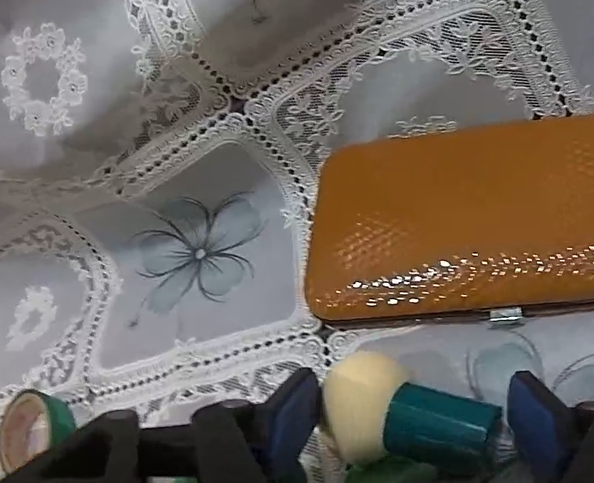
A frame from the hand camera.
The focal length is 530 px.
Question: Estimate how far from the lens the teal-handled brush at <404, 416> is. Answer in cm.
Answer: ~14.7 centimetres.

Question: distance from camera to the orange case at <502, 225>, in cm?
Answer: ~18.3 centimetres.

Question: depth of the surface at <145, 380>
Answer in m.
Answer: ~0.237 metres.

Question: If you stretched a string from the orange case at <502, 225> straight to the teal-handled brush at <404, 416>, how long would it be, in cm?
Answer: ~8.0 centimetres.

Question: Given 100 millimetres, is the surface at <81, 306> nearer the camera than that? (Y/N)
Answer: N.

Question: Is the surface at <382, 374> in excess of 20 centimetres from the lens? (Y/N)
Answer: N.

